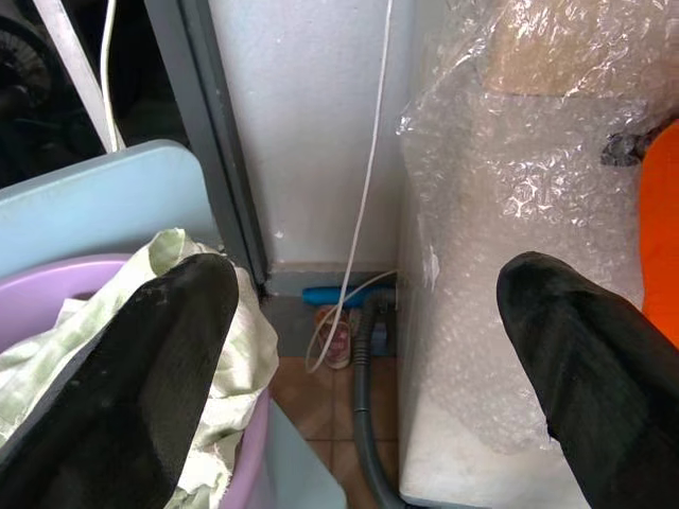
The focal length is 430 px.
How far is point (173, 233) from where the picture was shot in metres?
0.35

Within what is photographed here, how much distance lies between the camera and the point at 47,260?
405 mm

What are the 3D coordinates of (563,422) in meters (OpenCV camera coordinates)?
(0.040, 0.031, 0.078)

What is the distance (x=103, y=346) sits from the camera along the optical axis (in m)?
0.06

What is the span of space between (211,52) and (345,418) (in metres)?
0.73

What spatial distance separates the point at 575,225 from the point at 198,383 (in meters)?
0.23

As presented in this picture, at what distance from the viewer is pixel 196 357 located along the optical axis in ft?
0.26

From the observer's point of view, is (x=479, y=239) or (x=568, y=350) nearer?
(x=568, y=350)

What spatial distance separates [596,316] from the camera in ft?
0.23

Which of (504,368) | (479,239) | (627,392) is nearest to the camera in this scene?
(627,392)

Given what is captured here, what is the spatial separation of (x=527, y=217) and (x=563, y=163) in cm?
3.6

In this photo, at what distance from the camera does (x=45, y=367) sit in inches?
12.68

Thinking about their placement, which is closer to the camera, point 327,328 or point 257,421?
point 257,421

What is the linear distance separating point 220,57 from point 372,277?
57.3cm

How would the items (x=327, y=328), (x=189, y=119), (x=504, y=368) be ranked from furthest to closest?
1. (x=327, y=328)
2. (x=189, y=119)
3. (x=504, y=368)

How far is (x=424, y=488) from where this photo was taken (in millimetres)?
668

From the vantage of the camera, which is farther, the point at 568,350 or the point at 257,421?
the point at 257,421

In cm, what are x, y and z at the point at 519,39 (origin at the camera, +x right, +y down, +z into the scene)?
(8.2, -10.0, 20.0)

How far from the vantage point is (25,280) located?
1.264 feet

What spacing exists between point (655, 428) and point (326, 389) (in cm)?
91.1

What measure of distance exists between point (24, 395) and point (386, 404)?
71.0 centimetres

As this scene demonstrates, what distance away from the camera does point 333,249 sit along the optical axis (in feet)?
3.31

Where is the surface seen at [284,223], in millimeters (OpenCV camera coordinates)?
(-129, -68, 965)
